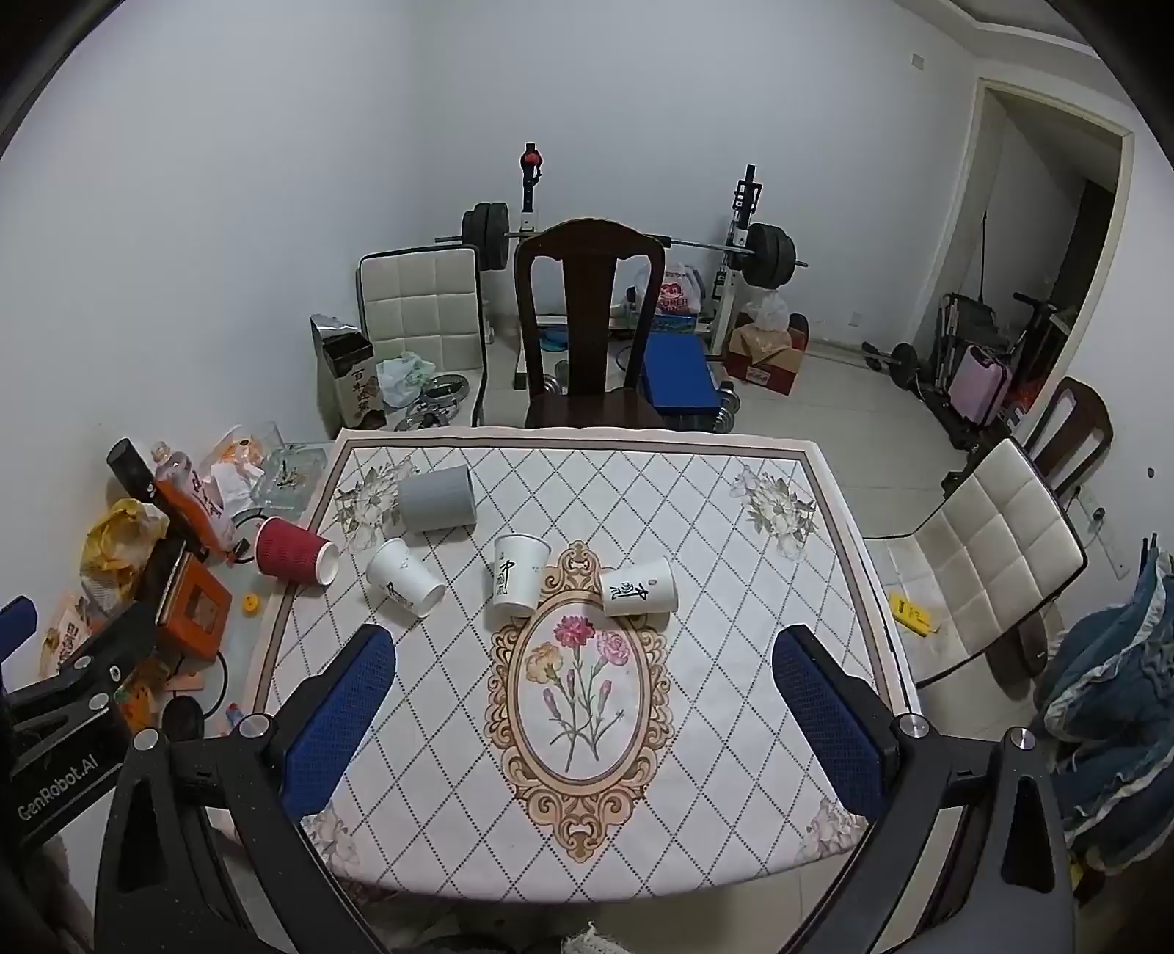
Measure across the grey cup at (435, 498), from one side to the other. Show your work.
Actual span ≈ 8.1 cm
Edge pixels: (432, 471), (440, 528)
Apparent span = √((440 - 432)² + (528 - 471)²) = 58 px
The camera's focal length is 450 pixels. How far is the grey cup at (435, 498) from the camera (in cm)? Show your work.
Distance = focal length · actual span / apparent span = 450 · 8.1 / 58 = 62.8 cm
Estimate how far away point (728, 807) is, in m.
0.407
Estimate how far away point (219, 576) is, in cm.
56.2
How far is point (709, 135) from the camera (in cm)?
159.4
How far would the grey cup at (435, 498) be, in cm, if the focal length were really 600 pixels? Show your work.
Distance = focal length · actual span / apparent span = 600 · 8.1 / 58 = 83.8 cm
